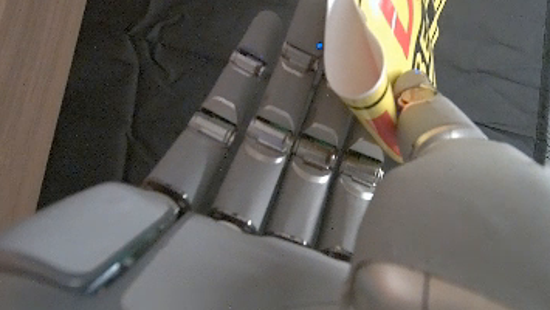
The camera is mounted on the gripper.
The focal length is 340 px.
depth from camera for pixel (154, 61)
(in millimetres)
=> About 475 millimetres
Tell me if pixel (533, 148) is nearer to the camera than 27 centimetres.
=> No
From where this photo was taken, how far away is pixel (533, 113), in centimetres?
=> About 65.1 centimetres
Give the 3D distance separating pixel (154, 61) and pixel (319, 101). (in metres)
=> About 0.406 metres
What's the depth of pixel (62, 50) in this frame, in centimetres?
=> About 42.2 centimetres
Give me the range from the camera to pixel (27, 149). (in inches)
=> About 15.0 inches
